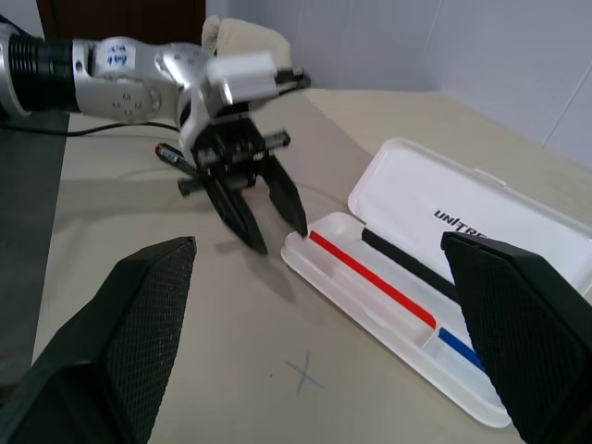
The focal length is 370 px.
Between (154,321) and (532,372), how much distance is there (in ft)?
0.237

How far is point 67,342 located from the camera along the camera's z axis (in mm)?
57

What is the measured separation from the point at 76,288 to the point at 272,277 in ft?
0.494

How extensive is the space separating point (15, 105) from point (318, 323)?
29.3cm

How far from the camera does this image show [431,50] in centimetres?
85.7

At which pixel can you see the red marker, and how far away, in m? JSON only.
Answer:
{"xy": [171, 154], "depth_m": 0.410}

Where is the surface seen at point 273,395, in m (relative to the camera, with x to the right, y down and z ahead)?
(-0.011, 0.111, 0.230)

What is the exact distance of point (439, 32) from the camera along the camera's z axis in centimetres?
83.0

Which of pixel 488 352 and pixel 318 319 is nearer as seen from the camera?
pixel 488 352

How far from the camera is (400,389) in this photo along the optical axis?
0.242 metres

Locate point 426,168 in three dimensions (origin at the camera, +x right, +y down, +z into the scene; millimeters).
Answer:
(123, -48, 329)

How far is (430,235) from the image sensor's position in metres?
0.304

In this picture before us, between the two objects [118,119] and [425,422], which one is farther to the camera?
[118,119]

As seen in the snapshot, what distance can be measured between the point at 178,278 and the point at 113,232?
26.5 cm

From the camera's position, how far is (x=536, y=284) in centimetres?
6.7

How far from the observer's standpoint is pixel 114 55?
0.281m

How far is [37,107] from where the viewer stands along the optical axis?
29.2 centimetres

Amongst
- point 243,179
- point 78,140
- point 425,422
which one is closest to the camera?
point 425,422
